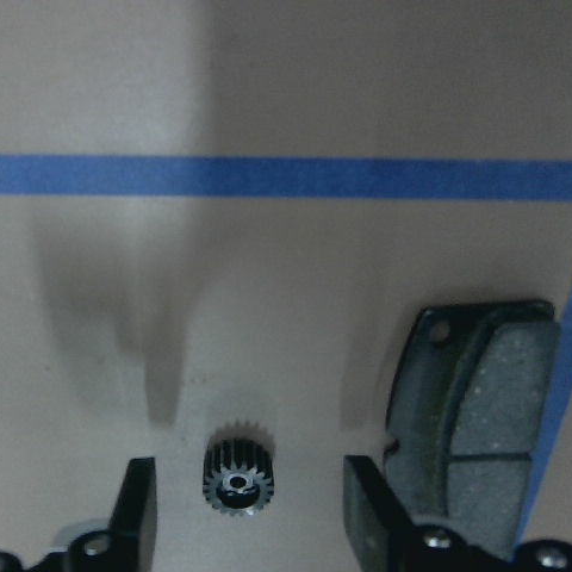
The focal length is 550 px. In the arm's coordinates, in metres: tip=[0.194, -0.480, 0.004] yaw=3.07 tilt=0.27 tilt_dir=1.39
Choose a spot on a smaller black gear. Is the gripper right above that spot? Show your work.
Smaller black gear: pixel (238, 477)
Where the gripper would land: (248, 476)
Offset right in the picture ≈ -0.003 m
Offset up in the picture ≈ -0.003 m
Picture right, in the arm's axes = (cos(yaw), sin(yaw)) = (cos(3.07), sin(3.07)) = (-0.997, 0.072)
Picture up, in the arm's axes = (-sin(yaw), cos(yaw)) = (-0.072, -0.997)
Move = offset right · picture right + offset up · picture up = -0.003 · (-0.997, 0.072) + (-0.003) · (-0.072, -0.997) = (0.003, 0.003) m
Goal = tip + move = (0.194, -0.480) + (0.003, 0.003) = (0.197, -0.477) m
Length of the move = √(0.003² + 0.003²) = 0.004 m
Lined up (within 0.02 m)? 0.004 < 0.02, so yes
